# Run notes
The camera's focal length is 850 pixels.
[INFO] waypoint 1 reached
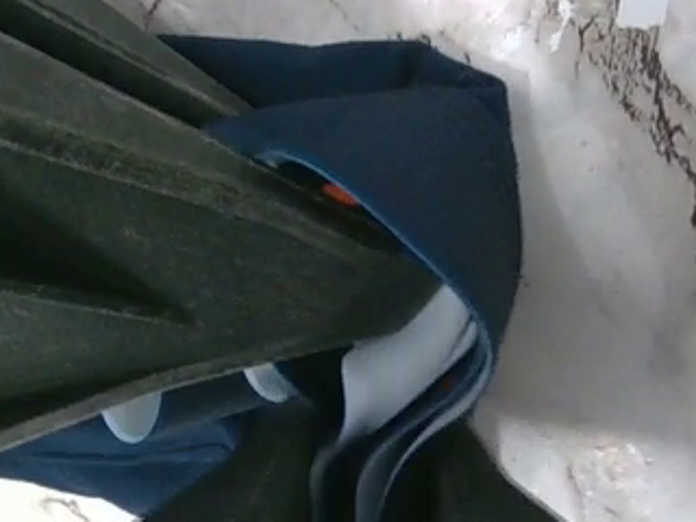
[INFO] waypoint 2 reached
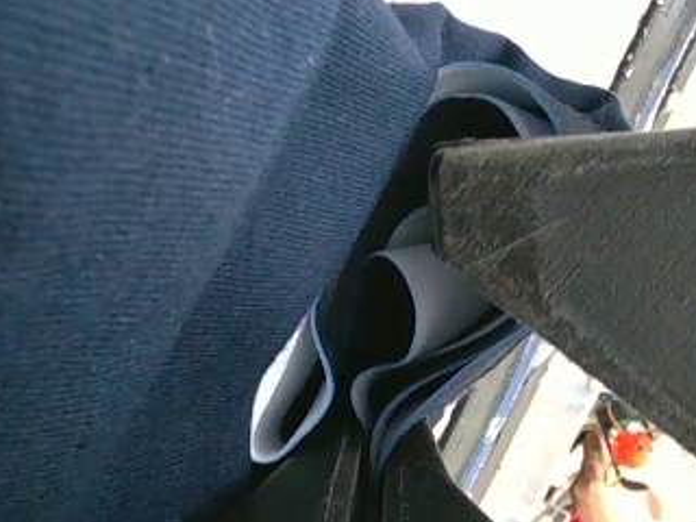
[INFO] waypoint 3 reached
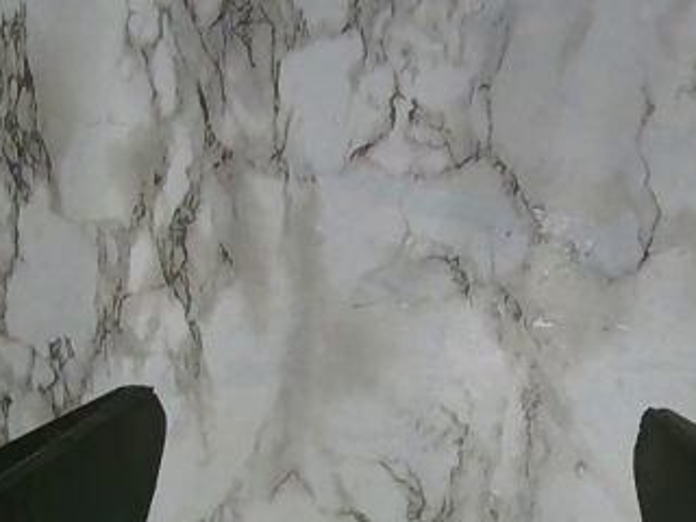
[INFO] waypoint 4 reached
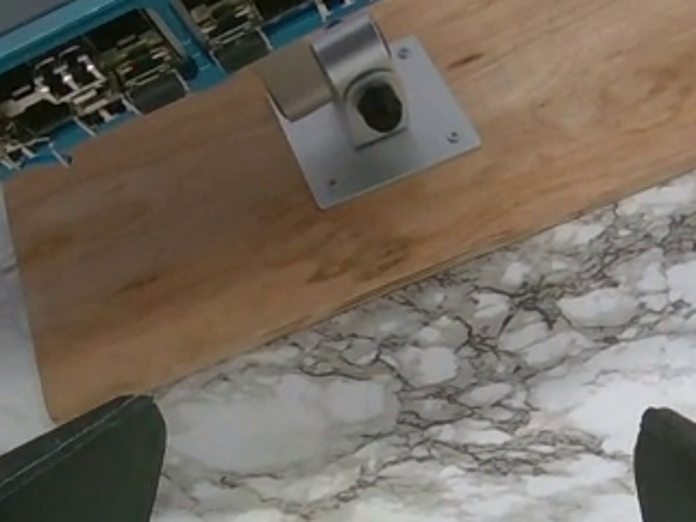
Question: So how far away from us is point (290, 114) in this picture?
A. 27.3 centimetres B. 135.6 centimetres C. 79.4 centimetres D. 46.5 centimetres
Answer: D.

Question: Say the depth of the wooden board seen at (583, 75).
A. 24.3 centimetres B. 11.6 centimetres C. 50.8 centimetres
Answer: C.

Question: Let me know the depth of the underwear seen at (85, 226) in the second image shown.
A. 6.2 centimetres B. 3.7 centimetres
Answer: A.

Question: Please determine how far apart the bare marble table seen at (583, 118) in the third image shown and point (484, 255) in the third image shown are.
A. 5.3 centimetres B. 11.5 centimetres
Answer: A.

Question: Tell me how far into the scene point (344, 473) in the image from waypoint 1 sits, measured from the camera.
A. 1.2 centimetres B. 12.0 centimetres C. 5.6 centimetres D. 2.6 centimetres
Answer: B.

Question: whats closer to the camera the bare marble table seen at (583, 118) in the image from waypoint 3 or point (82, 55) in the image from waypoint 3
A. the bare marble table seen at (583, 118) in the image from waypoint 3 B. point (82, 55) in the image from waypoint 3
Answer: A.

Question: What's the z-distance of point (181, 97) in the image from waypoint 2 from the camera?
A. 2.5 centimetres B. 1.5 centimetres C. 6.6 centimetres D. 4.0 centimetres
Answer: C.

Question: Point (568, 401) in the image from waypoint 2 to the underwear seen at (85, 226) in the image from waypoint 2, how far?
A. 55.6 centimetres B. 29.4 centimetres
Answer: A.

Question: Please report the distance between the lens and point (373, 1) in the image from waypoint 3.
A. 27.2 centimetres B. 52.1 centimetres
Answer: A.

